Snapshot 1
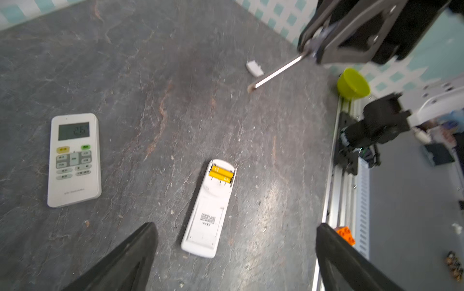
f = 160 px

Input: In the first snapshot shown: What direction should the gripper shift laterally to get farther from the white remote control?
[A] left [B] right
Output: B
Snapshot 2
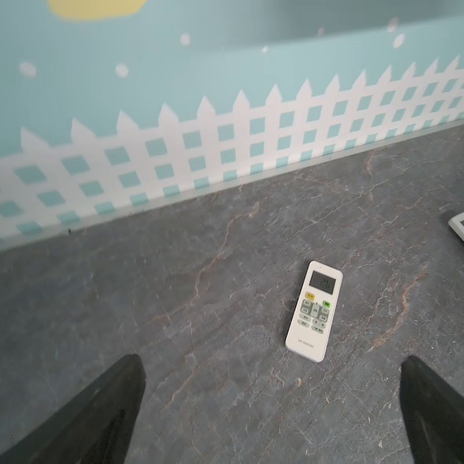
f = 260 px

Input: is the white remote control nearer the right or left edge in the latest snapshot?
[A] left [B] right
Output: B
